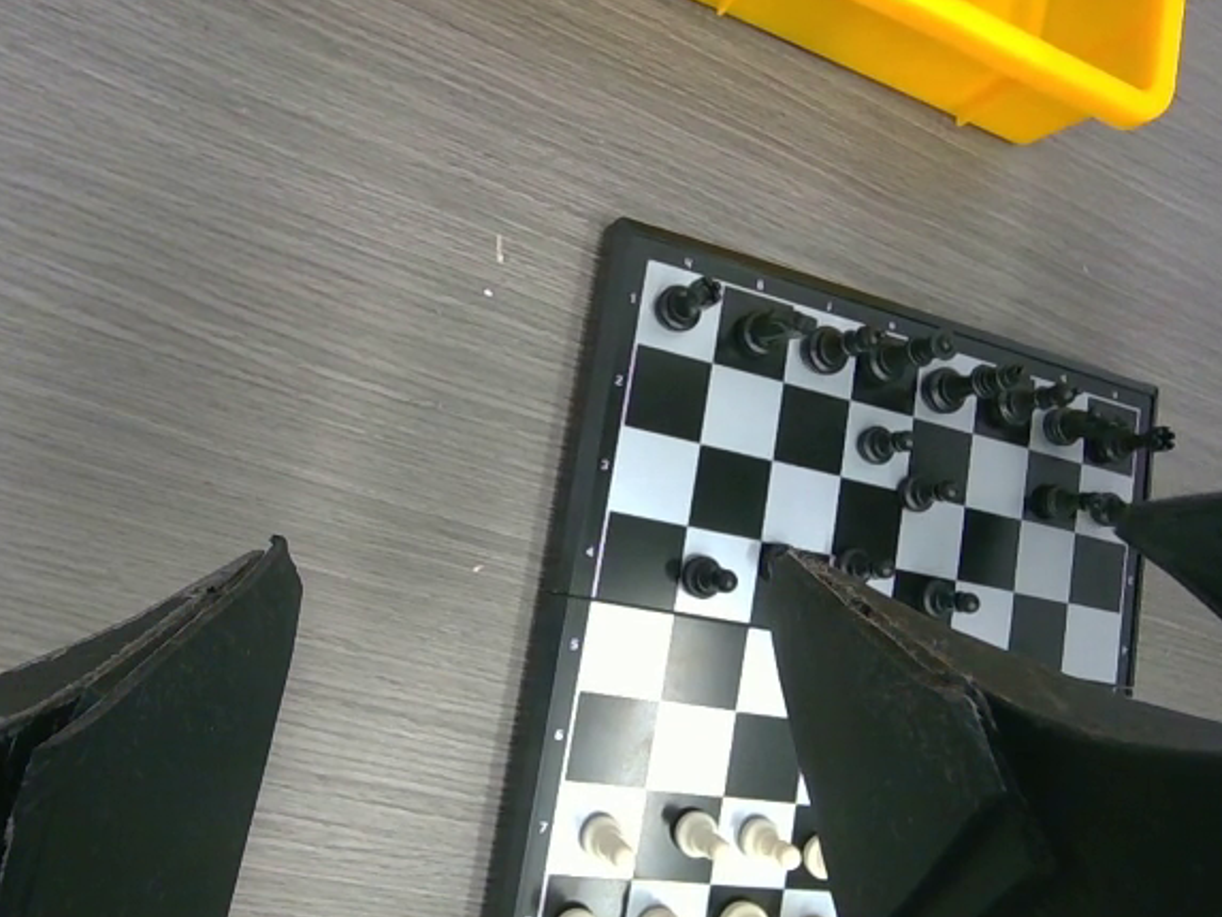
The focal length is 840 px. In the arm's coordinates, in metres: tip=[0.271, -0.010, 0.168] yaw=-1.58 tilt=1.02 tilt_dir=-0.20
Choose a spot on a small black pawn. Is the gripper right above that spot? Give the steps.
Small black pawn: pixel (679, 306)
Going straight down, the gripper lands at: (411, 571)
Error right in the image ≈ 0.093 m
Error up in the image ≈ 0.097 m
Image right, in the arm's axes = (cos(yaw), sin(yaw)) = (cos(-1.58), sin(-1.58)) = (-0.009, -1.000)
Image up, in the arm's axes = (-sin(yaw), cos(yaw)) = (1.000, -0.009)
Move = error right × image right + error up × image up = 0.093 × (-0.009, -1.000) + 0.097 × (1.000, -0.009) = (0.096, -0.094) m
Goal = tip + move = (0.271, -0.010) + (0.096, -0.094) = (0.367, -0.104) m
Length of the move = √(0.096² + (-0.094)²) = 0.134 m
Lined up (within 0.02 m)? 0.134 ≥ 0.02, so no
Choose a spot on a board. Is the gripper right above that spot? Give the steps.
Board: pixel (713, 451)
Going straight down, the gripper lands at: (411, 571)
Error right in the image ≈ 0.110 m
Error up in the image ≈ 0.044 m
Image right, in the arm's axes = (cos(yaw), sin(yaw)) = (cos(-1.58), sin(-1.58)) = (-0.009, -1.000)
Image up, in the arm's axes = (-sin(yaw), cos(yaw)) = (1.000, -0.009)
Move = error right × image right + error up × image up = 0.110 × (-0.009, -1.000) + 0.044 × (1.000, -0.009) = (0.043, -0.110) m
Goal = tip + move = (0.271, -0.010) + (0.043, -0.110) = (0.314, -0.120) m
Length of the move = √(0.043² + (-0.110)²) = 0.118 m
Lined up (within 0.02 m)? 0.118 ≥ 0.02, so no
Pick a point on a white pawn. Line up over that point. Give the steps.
White pawn: pixel (760, 839)
Going straight down, the gripper lands at: (411, 571)
Error right in the image ≈ 0.125 m
Error up in the image ≈ -0.097 m
Image right, in the arm's axes = (cos(yaw), sin(yaw)) = (cos(-1.58), sin(-1.58)) = (-0.009, -1.000)
Image up, in the arm's axes = (-sin(yaw), cos(yaw)) = (1.000, -0.009)
Move = error right × image right + error up × image up = 0.125 × (-0.009, -1.000) + (-0.097) × (1.000, -0.009) = (-0.098, -0.124) m
Goal = tip + move = (0.271, -0.010) + (-0.098, -0.124) = (0.173, -0.134) m
Length of the move = √((-0.098)² + (-0.124)²) = 0.158 m
Already lined up (within 0.02 m)? 0.158 ≥ 0.02, so no
